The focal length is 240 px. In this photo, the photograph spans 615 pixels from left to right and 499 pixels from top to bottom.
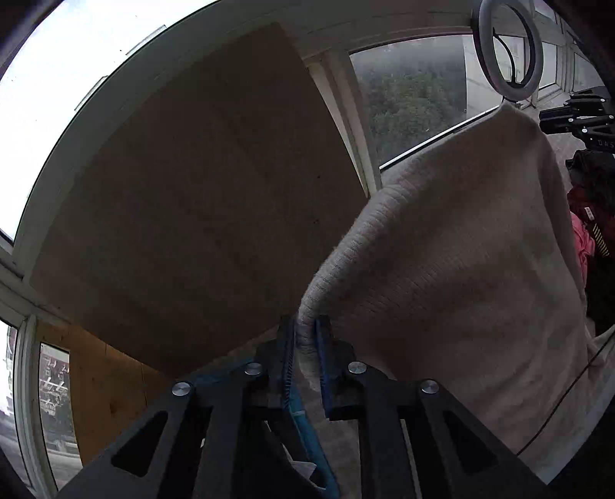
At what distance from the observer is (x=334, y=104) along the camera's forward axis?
310 millimetres

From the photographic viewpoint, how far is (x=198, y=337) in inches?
16.48

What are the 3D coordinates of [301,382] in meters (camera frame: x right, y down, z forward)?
(-0.005, 0.234, 0.408)

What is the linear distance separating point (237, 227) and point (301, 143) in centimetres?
14.2

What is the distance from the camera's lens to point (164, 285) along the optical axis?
32.9 cm

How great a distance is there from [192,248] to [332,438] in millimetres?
396

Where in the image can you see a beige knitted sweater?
(454, 246)

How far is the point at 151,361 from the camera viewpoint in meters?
0.42

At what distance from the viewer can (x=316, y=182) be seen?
1.035ft

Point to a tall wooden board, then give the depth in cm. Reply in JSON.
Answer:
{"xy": [200, 184], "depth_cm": 26.5}

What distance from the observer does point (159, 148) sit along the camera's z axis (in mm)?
221

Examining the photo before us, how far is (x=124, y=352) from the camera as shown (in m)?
0.38

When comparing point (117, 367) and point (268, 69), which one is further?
point (117, 367)

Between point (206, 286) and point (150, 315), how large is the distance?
5.24 inches

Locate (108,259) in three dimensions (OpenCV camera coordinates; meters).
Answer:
(-0.297, -0.001, 0.269)

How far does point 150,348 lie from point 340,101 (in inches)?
23.11

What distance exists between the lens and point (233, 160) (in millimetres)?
263

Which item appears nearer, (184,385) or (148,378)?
(184,385)
